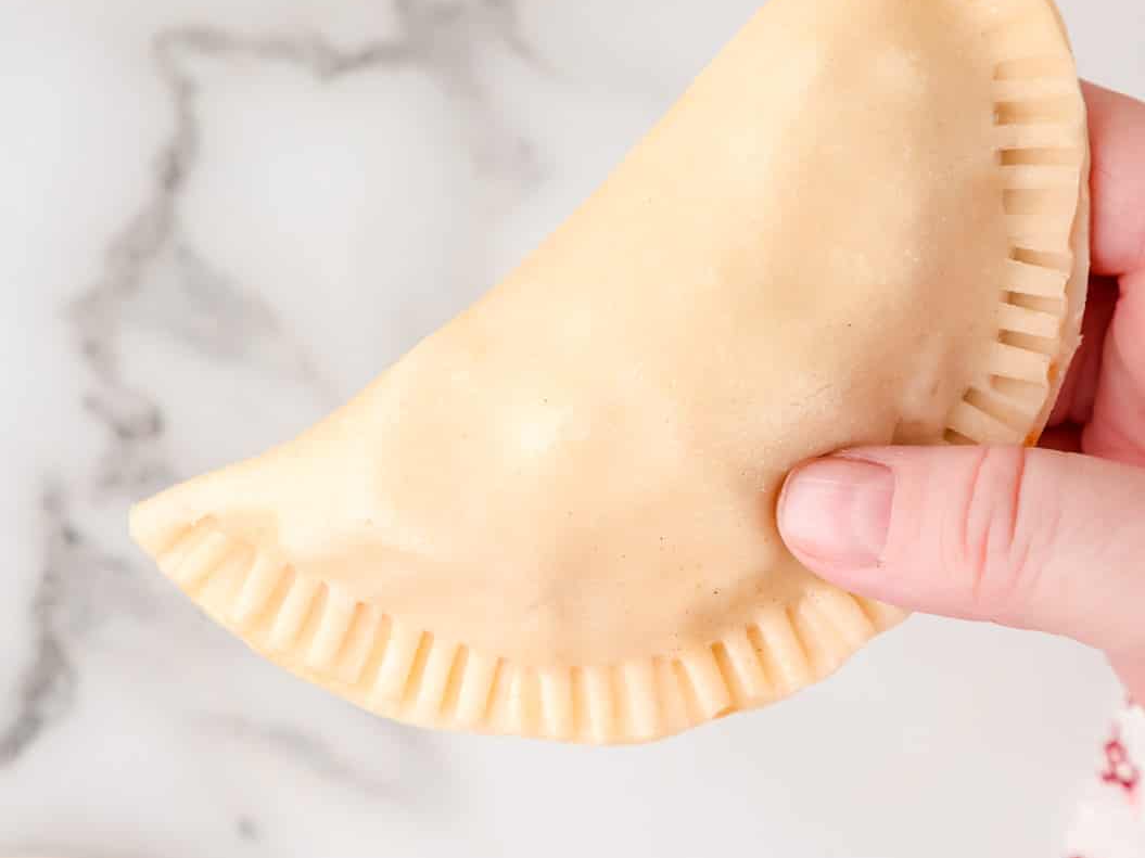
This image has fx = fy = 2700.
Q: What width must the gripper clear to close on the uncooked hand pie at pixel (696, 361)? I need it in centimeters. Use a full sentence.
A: The width across the uncooked hand pie at pixel (696, 361) works out to 6.3 centimeters.
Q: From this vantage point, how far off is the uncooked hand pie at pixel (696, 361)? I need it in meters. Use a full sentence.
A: The camera is separated from the uncooked hand pie at pixel (696, 361) by 0.328 meters.
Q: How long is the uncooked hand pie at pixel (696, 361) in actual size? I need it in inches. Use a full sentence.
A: Based on the photo, the length of the uncooked hand pie at pixel (696, 361) is estimated at 4.8 inches.
